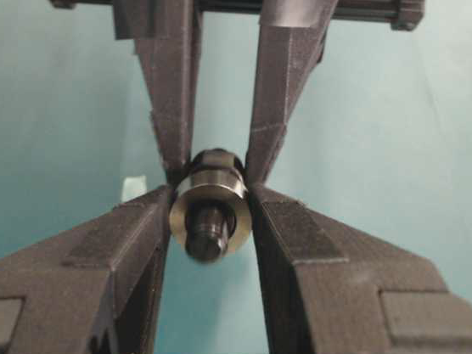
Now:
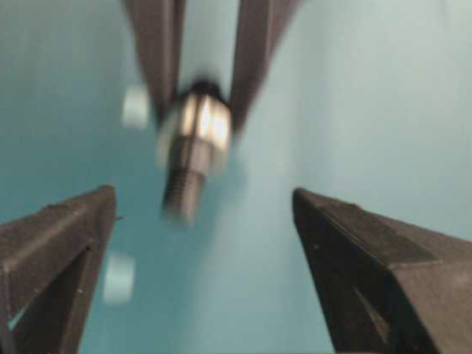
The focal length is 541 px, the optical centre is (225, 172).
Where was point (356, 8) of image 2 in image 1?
[348, 114]
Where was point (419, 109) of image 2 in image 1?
[420, 210]
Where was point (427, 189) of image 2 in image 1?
hidden
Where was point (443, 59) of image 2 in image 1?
[437, 161]
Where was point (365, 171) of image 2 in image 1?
hidden
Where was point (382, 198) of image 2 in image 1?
hidden
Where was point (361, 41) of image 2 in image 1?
[355, 145]
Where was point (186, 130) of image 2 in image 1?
moved
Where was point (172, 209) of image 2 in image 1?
moved
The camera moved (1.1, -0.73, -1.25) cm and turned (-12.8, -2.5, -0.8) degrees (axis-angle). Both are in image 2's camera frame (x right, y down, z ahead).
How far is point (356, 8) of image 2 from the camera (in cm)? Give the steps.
In image 1: (348, 114)
Lens distortion: small
Without the rotation = (348, 114) rotated by (12.8, 2.5, 0.8) degrees = (382, -13)
Disparity in x = 382 - 356 = 26 px
Pixels from centre = 382 - 225 = 157 px
Depth = (focal length * move right - pixels from centre * move ahead) / disparity = (541 * 1.1 - 157 * (-1.25)) / 26 = (595.1 - (-196.25)) / 26 = 791.35 / 26 = 30.4 cm
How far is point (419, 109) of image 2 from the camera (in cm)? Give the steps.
In image 1: (420, 210)
Lens distortion: small
Without the rotation = (420, 210) rotated by (12.8, 2.5, 0.8) degrees = (449, 91)
Disparity in x = 449 - 419 = 30 px
Pixels from centre = 449 - 225 = 224 px
Depth = (focal length * move right - pixels from centre * move ahead) / disparity = (541 * 1.1 - 224 * (-1.25)) / 30 = (595.1 - (-280)) / 30 = 875.1 / 30 = 29.2 cm
